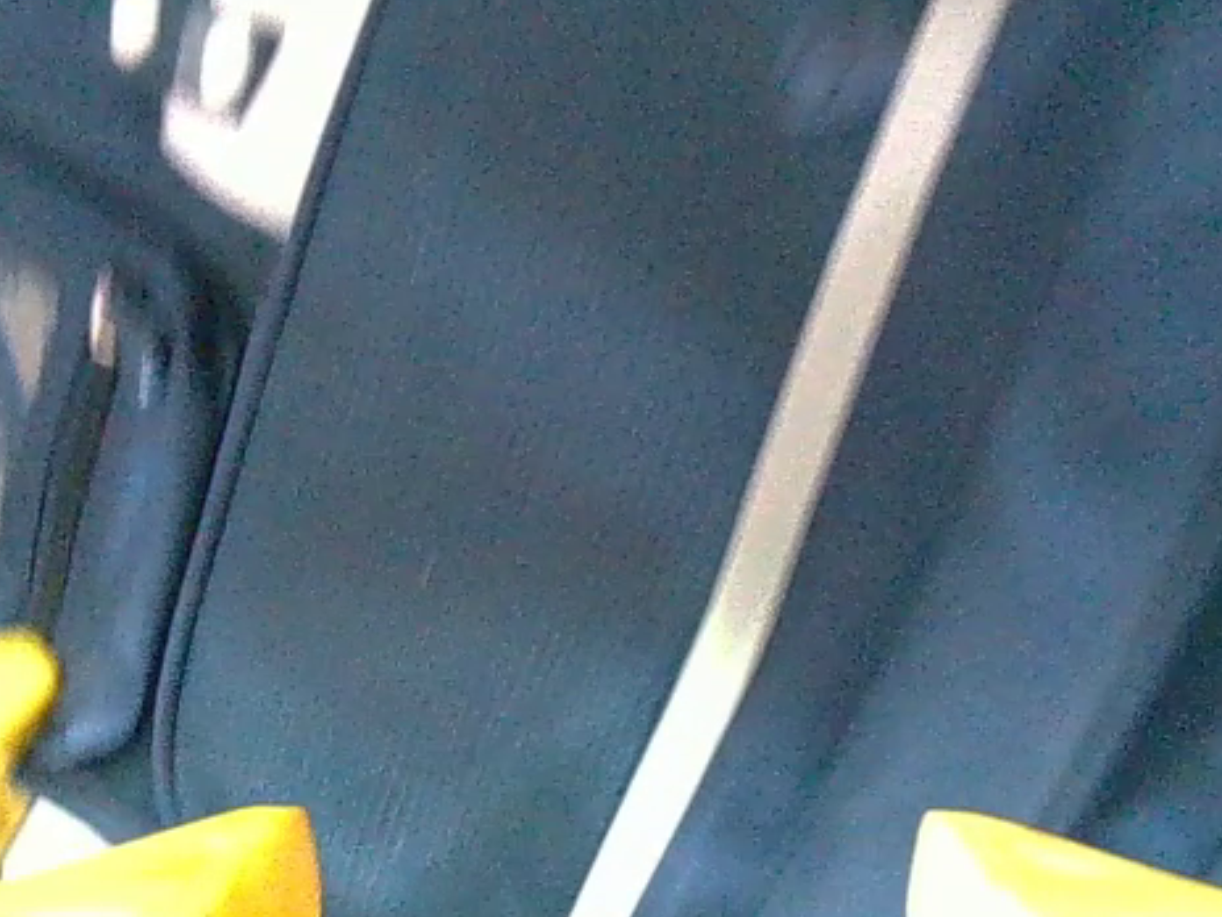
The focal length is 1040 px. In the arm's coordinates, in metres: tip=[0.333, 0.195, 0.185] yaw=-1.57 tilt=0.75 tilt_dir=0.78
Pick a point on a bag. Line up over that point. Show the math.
Bag: at (1112, 596)
Spot straight below the gripper: (899, 726)
Error right in the image ≈ 0.031 m
Error up in the image ≈ 0.022 m
Image right, in the arm's axes = (cos(yaw), sin(yaw)) = (cos(-1.57), sin(-1.57)) = (0.001, -1.000)
Image up, in the arm's axes = (-sin(yaw), cos(yaw)) = (1.000, 0.001)
Move = error right × image right + error up × image up = 0.031 × (0.001, -1.000) + 0.022 × (1.000, 0.001) = (0.022, -0.031) m
Target = tip + move = (0.333, 0.195) + (0.022, -0.031) = (0.355, 0.164) m
Length of the move = √(0.022² + (-0.031)²) = 0.038 m
Lined up already (within 0.02 m)? 0.038 ≥ 0.02, so no
